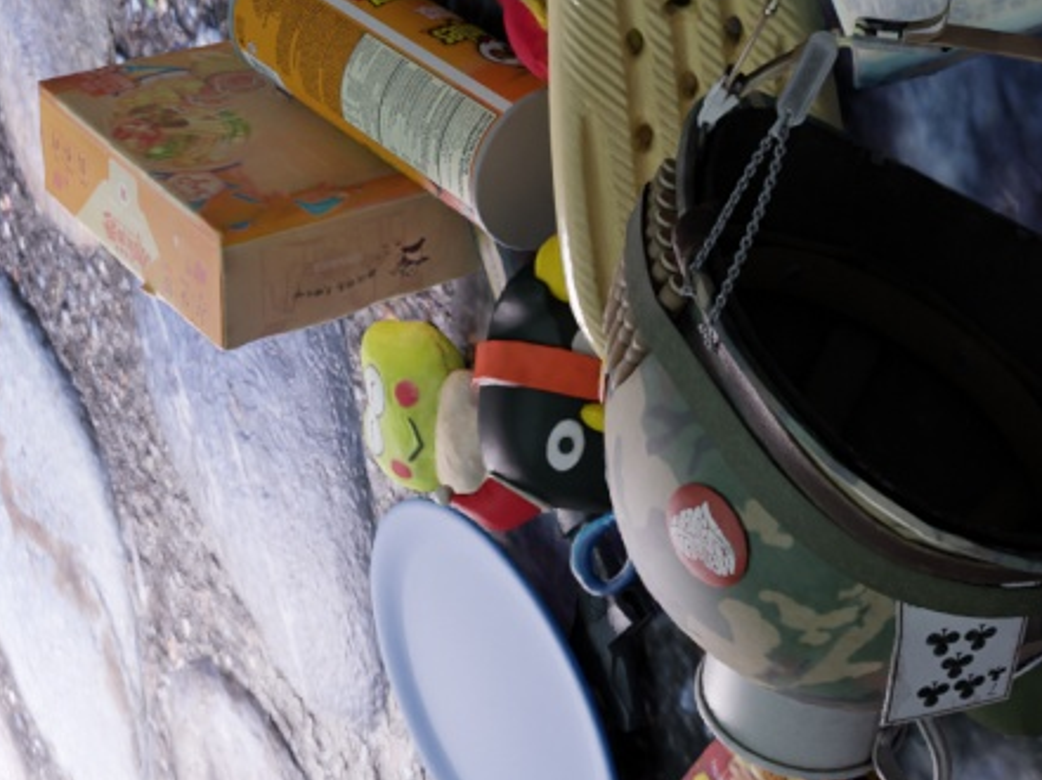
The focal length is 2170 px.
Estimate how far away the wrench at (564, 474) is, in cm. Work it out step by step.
Edges: (555, 239), (622, 729)
True size across the view ≈ 23.1 cm
Apparent size = √((622 − 555)² + (729 − 239)²) = 495 px
Depth = focal length × true size / apparent size = 2170 × 23.1 / 495 = 101.3 cm
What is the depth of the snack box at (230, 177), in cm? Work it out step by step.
Edges: (38, 85), (477, 266)
True size across the view ≈ 23.3 cm
Apparent size = √((477 − 38)² + (266 − 85)²) = 475 px
Depth = focal length × true size / apparent size = 2170 × 23.3 / 475 = 106.4 cm
